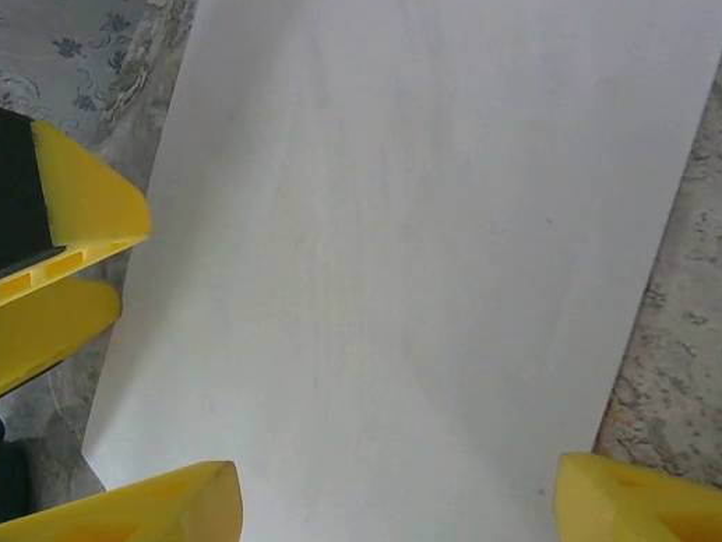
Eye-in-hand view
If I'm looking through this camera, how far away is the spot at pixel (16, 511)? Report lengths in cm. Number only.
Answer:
27.3
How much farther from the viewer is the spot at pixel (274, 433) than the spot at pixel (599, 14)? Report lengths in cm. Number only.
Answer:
5.1
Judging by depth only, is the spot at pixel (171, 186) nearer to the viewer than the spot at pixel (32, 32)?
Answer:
yep
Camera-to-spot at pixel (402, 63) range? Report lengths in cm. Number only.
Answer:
14.7
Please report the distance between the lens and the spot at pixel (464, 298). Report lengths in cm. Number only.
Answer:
12.2
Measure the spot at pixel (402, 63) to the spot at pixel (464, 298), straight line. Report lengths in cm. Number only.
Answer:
6.8
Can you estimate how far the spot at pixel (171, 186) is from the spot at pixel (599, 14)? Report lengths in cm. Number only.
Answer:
17.7
